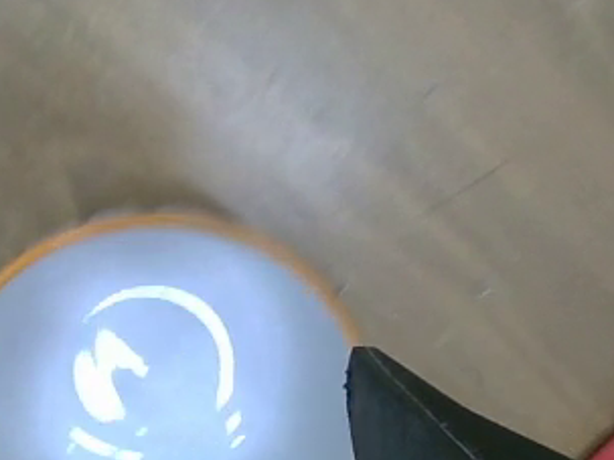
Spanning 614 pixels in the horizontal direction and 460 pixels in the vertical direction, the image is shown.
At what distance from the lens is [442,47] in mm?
250

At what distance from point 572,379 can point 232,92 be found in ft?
0.509

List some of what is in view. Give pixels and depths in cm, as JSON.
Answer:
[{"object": "cream bowl", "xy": [150, 420], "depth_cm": 24.1}]

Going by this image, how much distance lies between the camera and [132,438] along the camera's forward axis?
0.786 feet

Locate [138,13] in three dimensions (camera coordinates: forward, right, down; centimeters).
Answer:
(22.4, -4.8, -6.2)

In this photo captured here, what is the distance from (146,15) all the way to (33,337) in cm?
9.7

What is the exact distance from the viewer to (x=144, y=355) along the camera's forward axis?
23.7cm

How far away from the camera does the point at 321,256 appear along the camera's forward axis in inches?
10.03

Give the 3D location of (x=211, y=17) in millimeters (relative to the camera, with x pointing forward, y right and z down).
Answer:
(230, -28, -61)

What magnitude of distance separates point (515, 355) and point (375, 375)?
161 mm

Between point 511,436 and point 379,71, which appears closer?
point 511,436

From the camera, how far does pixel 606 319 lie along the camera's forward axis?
28.6cm

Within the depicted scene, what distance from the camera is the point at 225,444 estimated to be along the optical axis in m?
0.243

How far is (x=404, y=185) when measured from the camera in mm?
256

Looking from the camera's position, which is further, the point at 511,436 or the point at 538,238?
the point at 538,238

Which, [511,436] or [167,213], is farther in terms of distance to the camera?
[167,213]

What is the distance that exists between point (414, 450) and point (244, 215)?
0.474 feet

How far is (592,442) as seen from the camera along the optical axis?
0.296 meters
